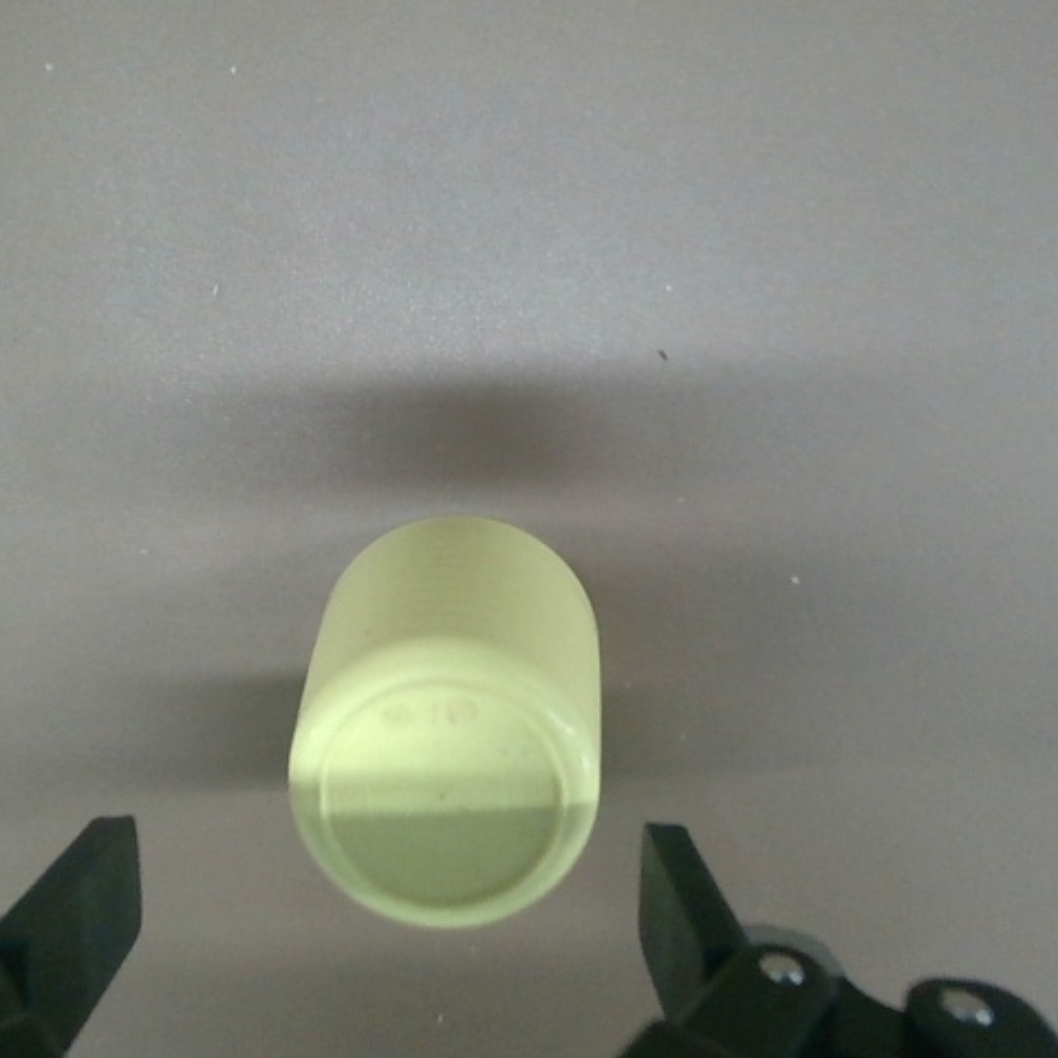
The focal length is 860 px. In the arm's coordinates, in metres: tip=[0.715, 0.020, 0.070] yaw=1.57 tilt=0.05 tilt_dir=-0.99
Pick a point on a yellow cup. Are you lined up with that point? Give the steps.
Yellow cup: at (446, 739)
Going straight down, the gripper lands at: (398, 842)
Gap right in the picture: about 0.010 m
Gap up in the picture: about 0.027 m
Picture right, in the arm's axes = (cos(yaw), sin(yaw)) = (cos(1.57), sin(1.57)) = (0.001, 1.000)
Picture up, in the arm's axes = (-sin(yaw), cos(yaw)) = (-1.000, 0.001)
Move = gap right * picture right + gap up * picture up = 0.010 * (0.001, 1.000) + 0.027 * (-1.000, 0.001) = (-0.027, 0.010) m
New position = tip + move = (0.715, 0.020) + (-0.027, 0.010) = (0.688, 0.030) m
Length of the move = sqrt((-0.027)^2 + 0.010^2) = 0.029 m
Lined up (within 0.02 m)? 0.029 >= 0.02, so no
